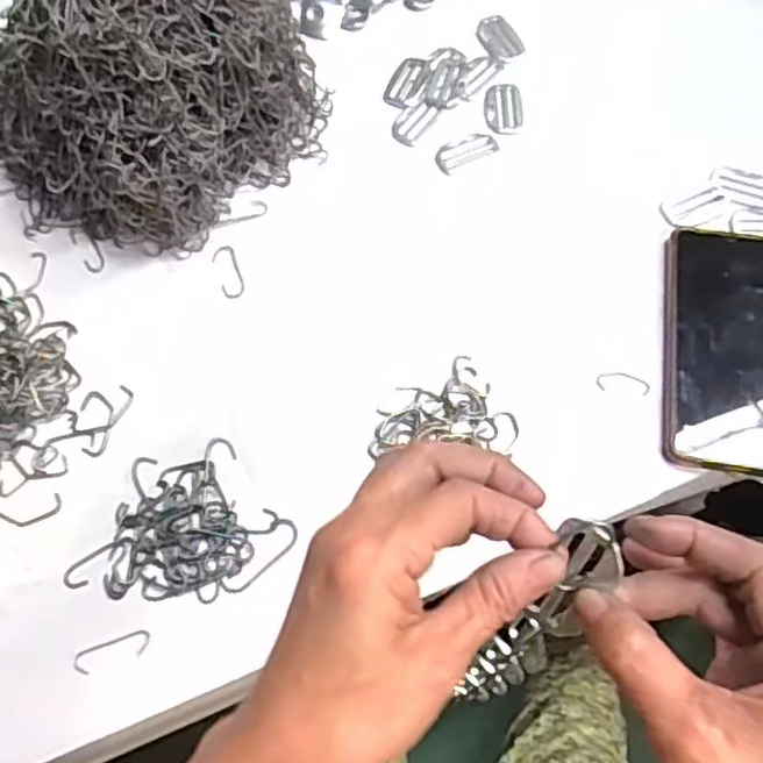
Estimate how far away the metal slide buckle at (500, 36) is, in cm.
61.5
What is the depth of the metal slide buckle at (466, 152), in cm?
56.8
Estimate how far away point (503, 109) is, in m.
0.58
